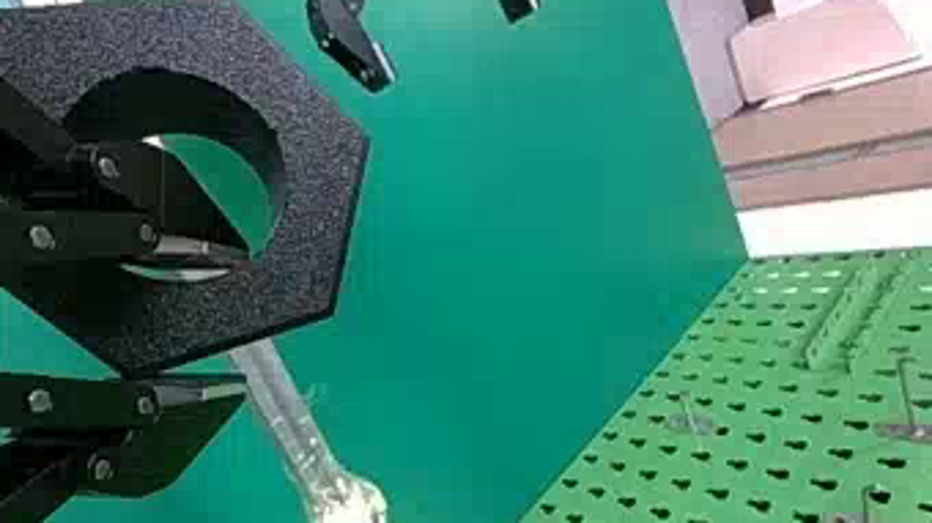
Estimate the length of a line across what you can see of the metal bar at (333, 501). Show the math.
True size ≈ 3.6 cm
Edge pixels: (307, 516), (367, 483)
Size in pixels = √((367 − 307)² + (516 − 483)²) = 68 px
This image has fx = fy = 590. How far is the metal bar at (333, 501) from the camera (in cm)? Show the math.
Distance from the camera = focal length × true size ÷ size in pixels = 590 × 3.6 ÷ 68 = 31.2 cm
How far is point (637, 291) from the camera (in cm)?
94.3
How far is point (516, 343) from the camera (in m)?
0.80
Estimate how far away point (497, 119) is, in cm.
77.4
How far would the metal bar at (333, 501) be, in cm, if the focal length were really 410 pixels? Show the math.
Distance from the camera = focal length × true size ÷ size in pixels = 410 × 3.6 ÷ 68 = 21.7 cm
